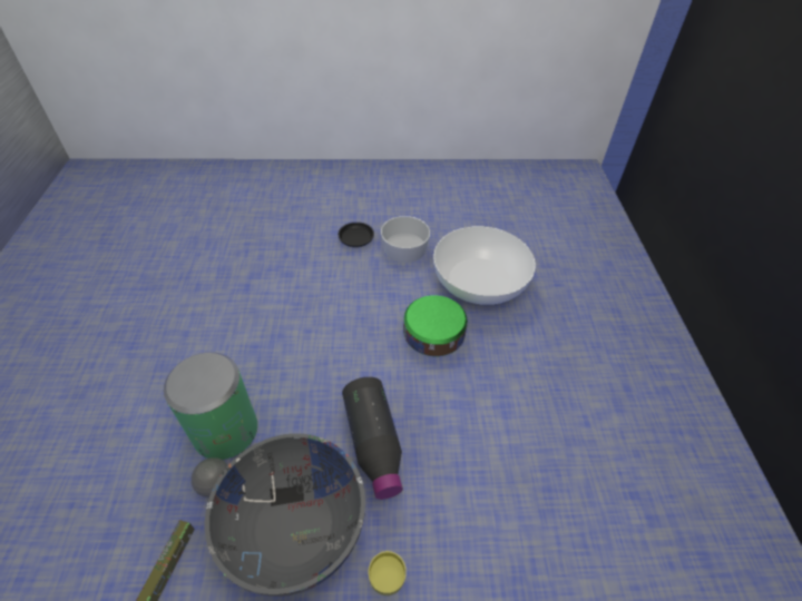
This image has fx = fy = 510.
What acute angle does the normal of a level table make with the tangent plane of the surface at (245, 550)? 48°.
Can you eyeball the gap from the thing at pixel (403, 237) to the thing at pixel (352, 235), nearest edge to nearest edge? 2 centimetres.
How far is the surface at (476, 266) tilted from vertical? 90°.
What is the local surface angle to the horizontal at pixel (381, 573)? 0°.
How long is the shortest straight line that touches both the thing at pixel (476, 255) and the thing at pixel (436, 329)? 1 centimetre.
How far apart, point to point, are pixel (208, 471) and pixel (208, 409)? 8 centimetres.
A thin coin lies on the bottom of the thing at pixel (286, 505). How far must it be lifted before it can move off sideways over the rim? 5 centimetres.
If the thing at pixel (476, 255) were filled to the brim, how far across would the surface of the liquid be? 14 centimetres.
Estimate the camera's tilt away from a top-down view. 42°.
